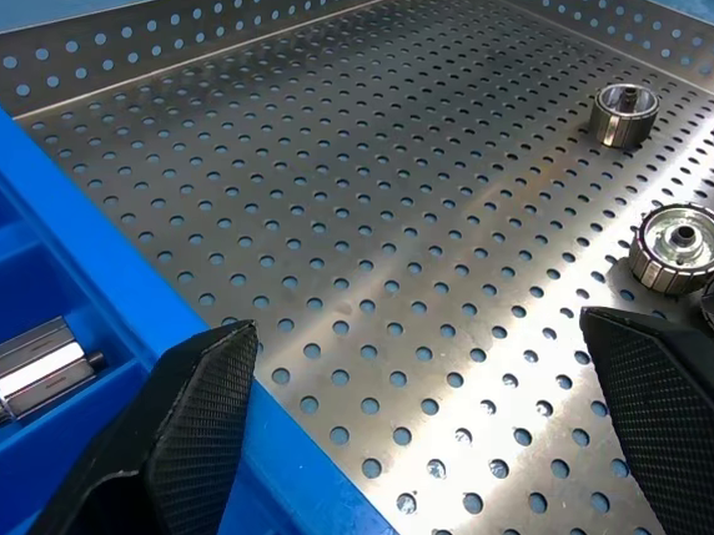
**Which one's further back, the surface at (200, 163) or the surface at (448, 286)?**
the surface at (200, 163)

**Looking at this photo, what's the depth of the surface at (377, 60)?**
34.4cm

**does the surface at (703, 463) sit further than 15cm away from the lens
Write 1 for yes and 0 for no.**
0

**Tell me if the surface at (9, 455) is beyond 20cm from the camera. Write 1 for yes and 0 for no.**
0

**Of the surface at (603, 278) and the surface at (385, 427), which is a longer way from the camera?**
the surface at (603, 278)

